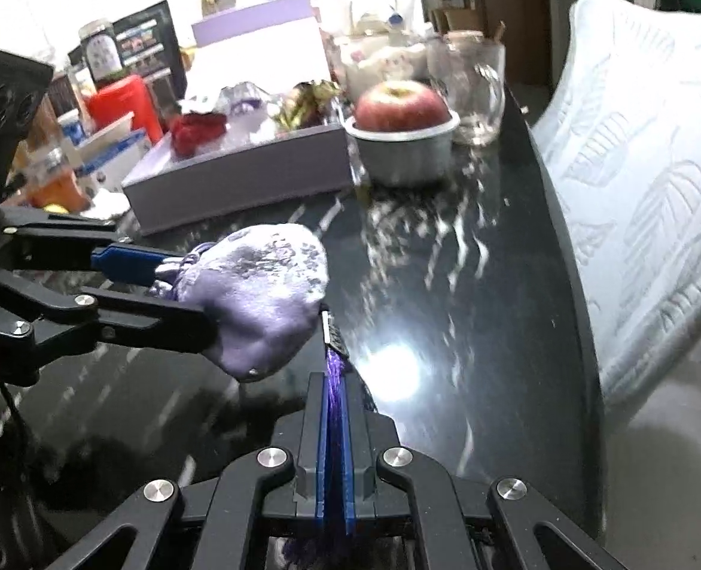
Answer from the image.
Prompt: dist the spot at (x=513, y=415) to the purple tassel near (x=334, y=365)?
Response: 90 mm

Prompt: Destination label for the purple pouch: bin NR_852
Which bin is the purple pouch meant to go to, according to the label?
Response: Bin NR_852

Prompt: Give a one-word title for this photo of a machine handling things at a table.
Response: Robotics

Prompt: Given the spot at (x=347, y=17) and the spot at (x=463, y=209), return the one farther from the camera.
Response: the spot at (x=347, y=17)

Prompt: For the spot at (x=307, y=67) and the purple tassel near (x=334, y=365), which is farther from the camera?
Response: the spot at (x=307, y=67)

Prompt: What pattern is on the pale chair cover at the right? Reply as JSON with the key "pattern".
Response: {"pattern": "leaves"}

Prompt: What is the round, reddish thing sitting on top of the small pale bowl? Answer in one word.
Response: Apple

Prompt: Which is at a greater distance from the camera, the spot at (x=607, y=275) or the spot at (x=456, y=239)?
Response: the spot at (x=607, y=275)

